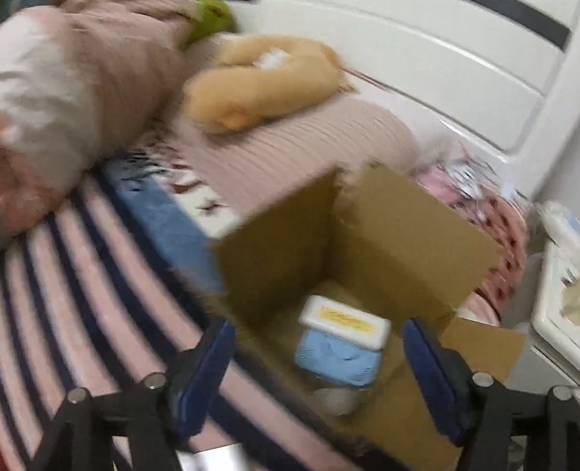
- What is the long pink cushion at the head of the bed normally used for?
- It is normally used for resting your head or leaning on in bed.
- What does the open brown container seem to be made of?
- Cardboard
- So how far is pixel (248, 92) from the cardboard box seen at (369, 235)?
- Approx. 12 inches.
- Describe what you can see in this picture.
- Two dark gripper fingers reach toward an open box with a few small items inside, resting on a bed with striped bedding, pillows and a tan plush toy.
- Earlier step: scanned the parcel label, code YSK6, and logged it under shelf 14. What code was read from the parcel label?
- YSK6
